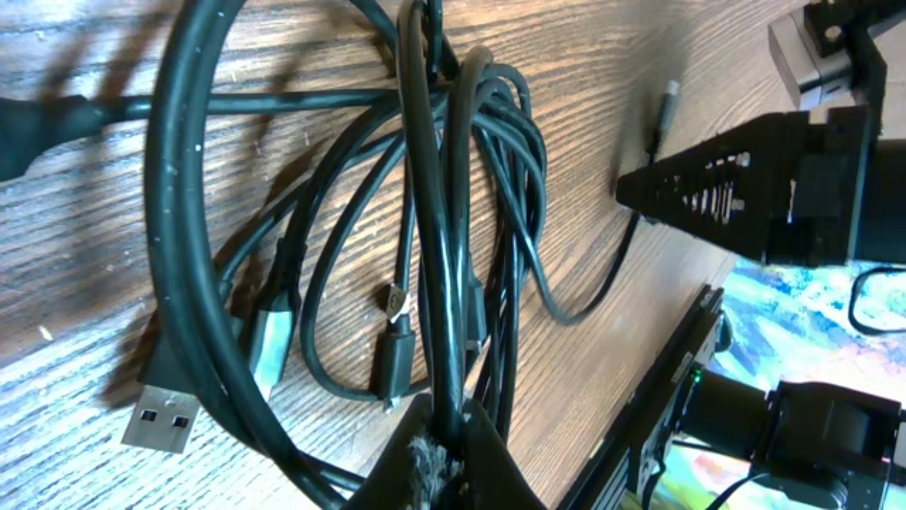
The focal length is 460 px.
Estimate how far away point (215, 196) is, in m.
0.101
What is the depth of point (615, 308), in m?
0.311
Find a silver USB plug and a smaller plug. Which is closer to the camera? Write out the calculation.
Silver USB plug: at (160, 424), depth ≈ 9.7 cm
Smaller plug: at (392, 356), depth ≈ 14.8 cm
Compare the depths: 9.7 < 14.8
Closer to the camera: silver USB plug
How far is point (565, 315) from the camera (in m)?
0.251
